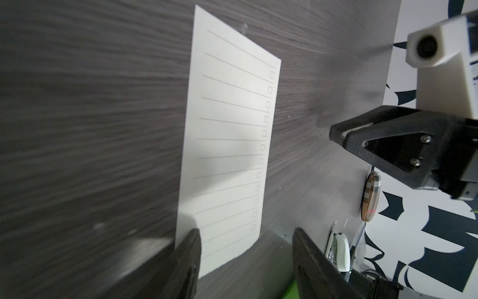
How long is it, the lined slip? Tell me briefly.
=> 14.0 centimeters end to end.
